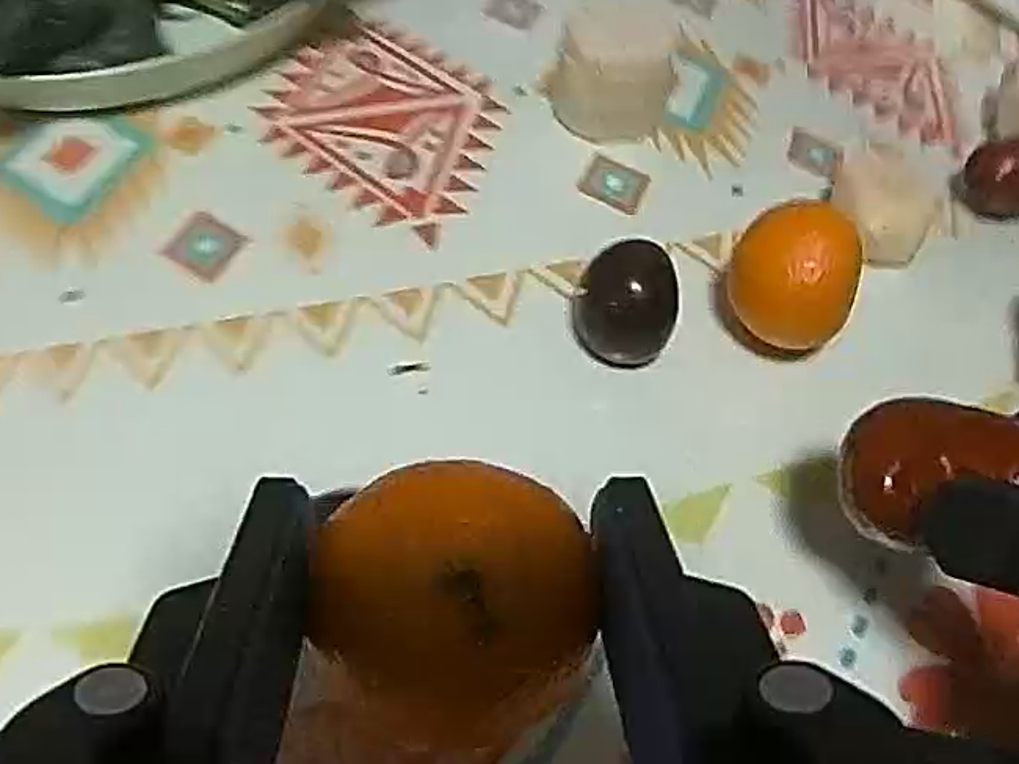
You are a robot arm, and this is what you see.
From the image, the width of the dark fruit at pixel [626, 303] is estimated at 2.4 cm.
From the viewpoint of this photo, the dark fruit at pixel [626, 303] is 21.2 cm away.
